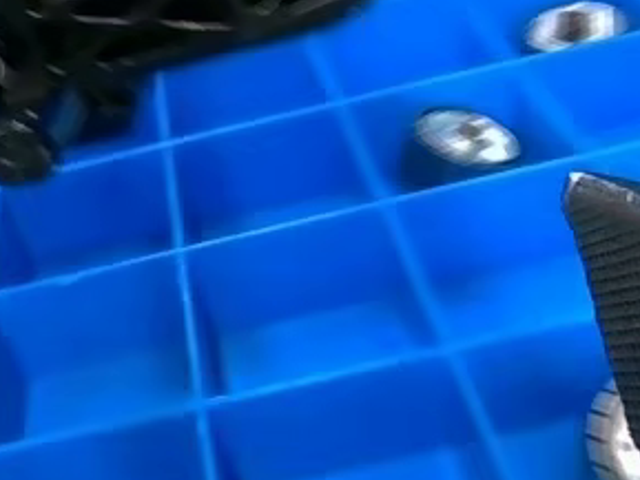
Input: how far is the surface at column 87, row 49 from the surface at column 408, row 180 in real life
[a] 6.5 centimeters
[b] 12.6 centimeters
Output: b
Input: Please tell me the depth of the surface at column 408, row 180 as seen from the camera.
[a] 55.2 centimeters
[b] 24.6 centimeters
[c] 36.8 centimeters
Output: b
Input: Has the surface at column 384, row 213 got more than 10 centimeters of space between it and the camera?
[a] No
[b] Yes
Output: b
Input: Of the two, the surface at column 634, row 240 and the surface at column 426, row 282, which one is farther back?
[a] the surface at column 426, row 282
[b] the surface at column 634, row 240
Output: a
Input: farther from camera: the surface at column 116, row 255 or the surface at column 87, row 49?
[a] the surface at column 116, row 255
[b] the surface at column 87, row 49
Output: a
